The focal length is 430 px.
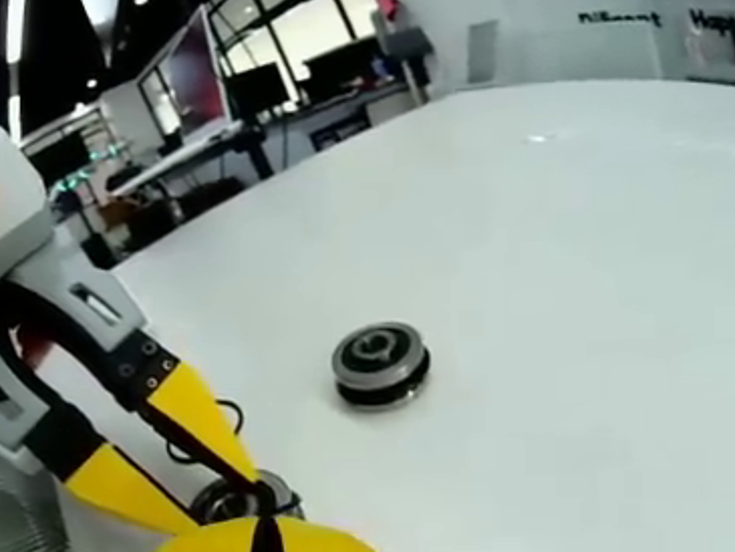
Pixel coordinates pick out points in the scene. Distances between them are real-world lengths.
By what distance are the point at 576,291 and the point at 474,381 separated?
85mm

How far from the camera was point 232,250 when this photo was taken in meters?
0.426

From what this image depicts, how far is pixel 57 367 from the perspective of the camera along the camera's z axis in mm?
305

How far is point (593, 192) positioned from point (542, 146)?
0.169 meters

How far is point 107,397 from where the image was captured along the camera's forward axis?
0.789 ft

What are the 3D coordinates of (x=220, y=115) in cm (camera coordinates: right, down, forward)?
(-25.3, -29.6, 70.2)

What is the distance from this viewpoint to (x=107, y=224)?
3.578 meters

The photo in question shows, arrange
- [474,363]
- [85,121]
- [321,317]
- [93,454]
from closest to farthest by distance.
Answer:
1. [93,454]
2. [474,363]
3. [321,317]
4. [85,121]

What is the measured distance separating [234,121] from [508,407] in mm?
688

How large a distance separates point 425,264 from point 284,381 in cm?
12.5

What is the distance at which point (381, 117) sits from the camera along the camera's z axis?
2269 millimetres

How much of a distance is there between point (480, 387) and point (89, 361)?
0.158 m

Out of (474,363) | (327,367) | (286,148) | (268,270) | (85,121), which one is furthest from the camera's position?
(85,121)

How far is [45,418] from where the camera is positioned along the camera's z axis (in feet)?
0.336

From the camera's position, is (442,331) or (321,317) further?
(321,317)

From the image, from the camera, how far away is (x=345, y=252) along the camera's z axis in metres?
0.338

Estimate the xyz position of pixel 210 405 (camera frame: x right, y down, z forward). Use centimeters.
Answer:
(-5.2, 4.4, 13.3)

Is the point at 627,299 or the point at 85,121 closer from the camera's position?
the point at 627,299

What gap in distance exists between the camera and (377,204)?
422mm

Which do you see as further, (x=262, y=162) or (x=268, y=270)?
(x=262, y=162)

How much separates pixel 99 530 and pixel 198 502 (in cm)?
7.0

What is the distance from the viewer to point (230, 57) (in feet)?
12.796

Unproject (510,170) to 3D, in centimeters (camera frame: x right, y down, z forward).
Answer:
(14.9, -10.7, 41.0)
